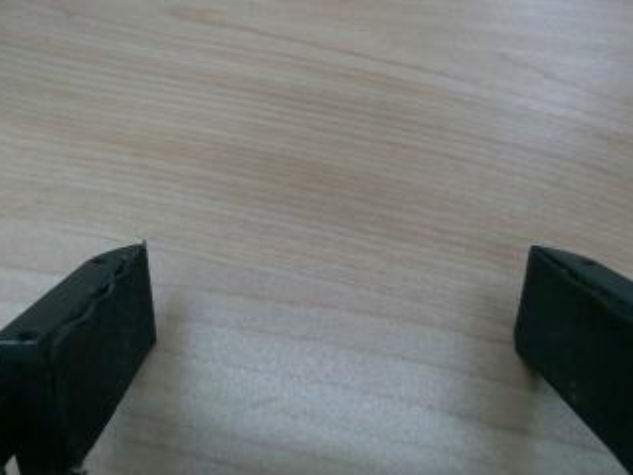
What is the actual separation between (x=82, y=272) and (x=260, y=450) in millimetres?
50

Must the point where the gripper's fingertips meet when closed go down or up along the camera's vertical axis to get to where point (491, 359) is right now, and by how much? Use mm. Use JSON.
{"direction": "down", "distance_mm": 19}

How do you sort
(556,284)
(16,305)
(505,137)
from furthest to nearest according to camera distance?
(505,137)
(16,305)
(556,284)

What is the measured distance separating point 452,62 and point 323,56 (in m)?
0.043

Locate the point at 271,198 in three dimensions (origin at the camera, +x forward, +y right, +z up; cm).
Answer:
(11.6, -1.2, 1.0)

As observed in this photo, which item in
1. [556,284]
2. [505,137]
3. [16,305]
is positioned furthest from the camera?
[505,137]

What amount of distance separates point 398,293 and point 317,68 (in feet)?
0.263

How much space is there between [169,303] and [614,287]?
89 millimetres

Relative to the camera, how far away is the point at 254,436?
0.290 feet

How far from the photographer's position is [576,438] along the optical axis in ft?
0.301

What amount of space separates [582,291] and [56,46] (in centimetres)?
16.6

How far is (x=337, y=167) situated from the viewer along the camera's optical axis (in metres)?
0.122

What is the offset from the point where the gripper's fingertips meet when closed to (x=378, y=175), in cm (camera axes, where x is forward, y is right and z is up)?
(0.9, 1.4, 2.6)

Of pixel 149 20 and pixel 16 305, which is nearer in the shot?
pixel 16 305

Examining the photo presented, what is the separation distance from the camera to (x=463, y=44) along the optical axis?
0.148 metres

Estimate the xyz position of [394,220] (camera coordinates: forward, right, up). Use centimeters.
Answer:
(11.4, 2.0, 0.4)

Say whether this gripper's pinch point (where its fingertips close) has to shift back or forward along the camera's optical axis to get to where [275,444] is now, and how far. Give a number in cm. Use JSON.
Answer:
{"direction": "back", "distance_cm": 2.4}

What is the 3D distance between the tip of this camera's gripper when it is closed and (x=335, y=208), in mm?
16

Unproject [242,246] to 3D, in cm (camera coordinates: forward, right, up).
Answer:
(10.9, -1.9, -0.2)

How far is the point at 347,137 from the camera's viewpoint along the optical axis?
0.127 meters

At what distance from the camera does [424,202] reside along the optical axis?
0.117m

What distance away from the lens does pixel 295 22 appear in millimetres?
151

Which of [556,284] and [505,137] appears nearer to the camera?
[556,284]

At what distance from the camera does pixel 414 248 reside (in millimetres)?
111

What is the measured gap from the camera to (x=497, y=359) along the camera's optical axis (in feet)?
0.324

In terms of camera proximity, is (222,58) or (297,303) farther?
(222,58)
